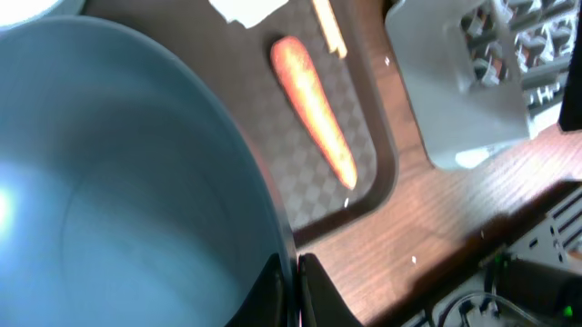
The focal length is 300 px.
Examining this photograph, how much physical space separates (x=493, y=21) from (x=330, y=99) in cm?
13.5

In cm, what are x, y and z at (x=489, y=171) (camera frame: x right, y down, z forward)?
(23.0, 0.9, 34.3)

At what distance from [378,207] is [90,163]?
222 millimetres

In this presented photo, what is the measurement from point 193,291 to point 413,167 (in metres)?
0.252

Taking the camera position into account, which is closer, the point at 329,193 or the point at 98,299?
the point at 98,299

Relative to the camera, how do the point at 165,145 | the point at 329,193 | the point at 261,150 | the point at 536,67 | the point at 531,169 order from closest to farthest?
the point at 165,145 < the point at 261,150 < the point at 329,193 < the point at 536,67 < the point at 531,169

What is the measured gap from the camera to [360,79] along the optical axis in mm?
275

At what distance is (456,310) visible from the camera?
0.940ft

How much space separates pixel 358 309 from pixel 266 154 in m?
0.169

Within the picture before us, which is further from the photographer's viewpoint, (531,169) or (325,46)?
(531,169)

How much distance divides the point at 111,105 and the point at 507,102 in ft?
0.854

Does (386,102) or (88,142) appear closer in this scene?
(88,142)

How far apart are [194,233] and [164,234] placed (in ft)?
0.044

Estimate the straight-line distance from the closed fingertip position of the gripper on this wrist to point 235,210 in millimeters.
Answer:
29

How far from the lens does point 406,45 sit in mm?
282

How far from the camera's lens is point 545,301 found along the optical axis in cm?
25.0

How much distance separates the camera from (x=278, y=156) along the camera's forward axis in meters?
0.249

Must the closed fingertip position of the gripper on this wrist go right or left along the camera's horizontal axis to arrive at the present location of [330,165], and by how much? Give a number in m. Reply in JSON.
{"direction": "right", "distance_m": 0.034}

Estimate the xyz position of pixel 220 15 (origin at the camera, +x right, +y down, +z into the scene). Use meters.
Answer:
(-0.058, -0.119, 0.235)

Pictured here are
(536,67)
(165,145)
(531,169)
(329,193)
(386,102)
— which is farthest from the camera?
(531,169)

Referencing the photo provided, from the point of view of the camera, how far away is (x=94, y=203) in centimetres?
12.3

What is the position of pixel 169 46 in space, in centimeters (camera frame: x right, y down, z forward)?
(-9.3, -8.9, 22.2)

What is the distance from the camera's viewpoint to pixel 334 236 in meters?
0.267

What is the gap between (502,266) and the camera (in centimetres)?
29.7

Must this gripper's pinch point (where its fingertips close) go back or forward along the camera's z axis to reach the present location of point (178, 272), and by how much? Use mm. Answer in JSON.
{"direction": "forward", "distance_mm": 26}

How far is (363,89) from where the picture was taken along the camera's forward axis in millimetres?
276

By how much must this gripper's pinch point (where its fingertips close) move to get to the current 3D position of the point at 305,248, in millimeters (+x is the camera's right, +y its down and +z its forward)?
(11, 38, 155)
